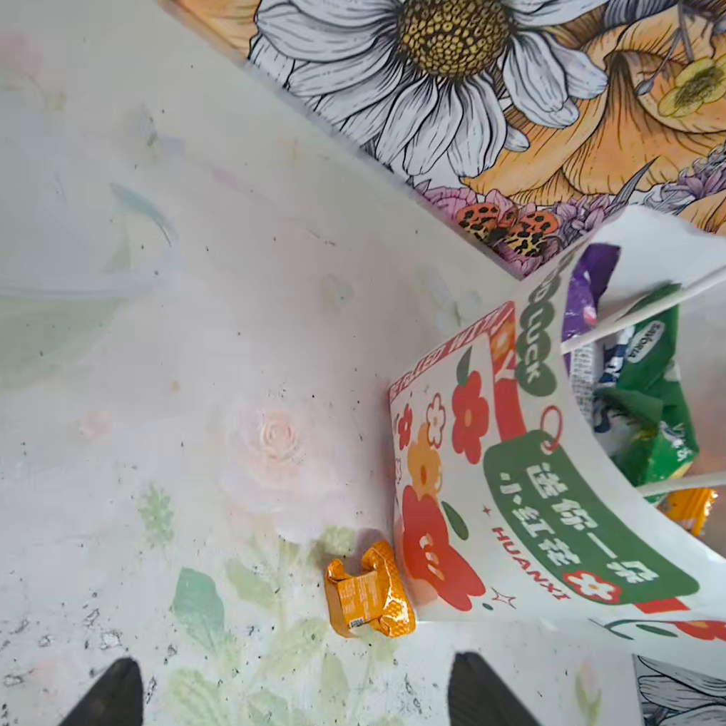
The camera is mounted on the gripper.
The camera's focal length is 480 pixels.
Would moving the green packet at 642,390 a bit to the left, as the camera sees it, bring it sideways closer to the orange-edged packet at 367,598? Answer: Yes.
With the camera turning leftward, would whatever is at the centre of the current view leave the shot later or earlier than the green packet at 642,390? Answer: Later.
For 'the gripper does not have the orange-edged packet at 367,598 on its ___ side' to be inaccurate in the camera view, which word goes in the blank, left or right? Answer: Right.
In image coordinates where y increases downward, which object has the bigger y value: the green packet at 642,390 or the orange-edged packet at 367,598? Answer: The orange-edged packet.
